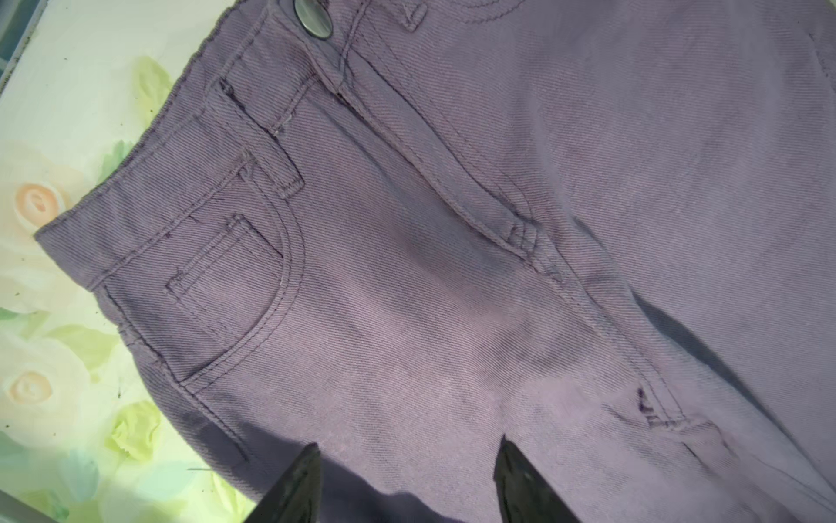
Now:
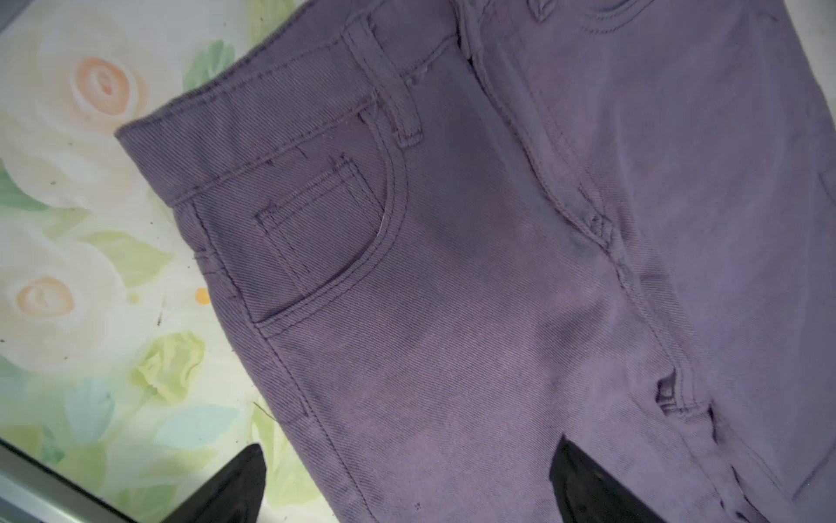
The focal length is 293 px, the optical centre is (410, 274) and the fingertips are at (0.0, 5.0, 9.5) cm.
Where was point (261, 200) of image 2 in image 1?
[169, 270]
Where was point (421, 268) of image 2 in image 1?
[332, 309]
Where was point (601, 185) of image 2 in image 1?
[522, 186]
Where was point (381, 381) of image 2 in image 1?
[314, 420]
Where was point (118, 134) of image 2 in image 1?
[35, 240]
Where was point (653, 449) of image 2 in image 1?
[649, 464]
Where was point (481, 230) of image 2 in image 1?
[388, 262]
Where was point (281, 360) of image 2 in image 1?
[212, 411]
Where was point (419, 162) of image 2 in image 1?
[306, 208]
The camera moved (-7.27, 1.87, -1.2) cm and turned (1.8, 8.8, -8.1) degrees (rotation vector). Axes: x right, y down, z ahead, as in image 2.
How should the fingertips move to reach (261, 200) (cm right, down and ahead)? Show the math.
Same point in image 1: (169, 270)
Lens distortion: small
With the camera's turn undone = (169, 270) rotated by (-1.8, -8.8, 8.1) degrees = (86, 237)
Disparity in x = 86 - 261 = -175 px
Pixels from centre = 86 - 410 = -324 px
Depth = (focal length × move right - pixels from centre × move ahead) / disparity = (293 × (-7.27) - (-324) × (-1.2)) / (-175) = (-2130.11 - 388.8) / (-175) = -2518.91 / (-175) = 14.4 cm
Right of the camera ≈ -7.3 cm
Down from the camera ≈ -3.4 cm
From the fingertips = (right, down, depth) - fingertips = (-7.3, -3.4, 14.4) - (0.0, 5.0, 9.5) = (-7.3, -8.4, 4.9) cm
Would the fingertips close on that exact spot? no
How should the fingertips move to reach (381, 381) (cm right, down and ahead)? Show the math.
Same point in image 1: (314, 420)
Lens distortion: small
With the camera's turn undone = (314, 420) rotated by (-1.8, -8.8, 8.1) degrees = (236, 423)
Disparity in x = 236 - 381 = -145 px
Pixels from centre = 236 - 410 = -174 px
Depth = (focal length × move right - pixels from centre × move ahead) / disparity = (293 × (-7.27) - (-174) × (-1.2)) / (-145) = (-2130.11 - 208.8) / (-145) = -2338.91 / (-145) = 16.1 cm
Right of the camera ≈ -1.6 cm
Down from the camera ≈ 5.5 cm
From the fingertips = (right, down, depth) - fingertips = (-1.6, 5.5, 16.1) - (0.0, 5.0, 9.5) = (-1.6, 0.5, 6.6) cm
Would the fingertips close on that exact spot? no
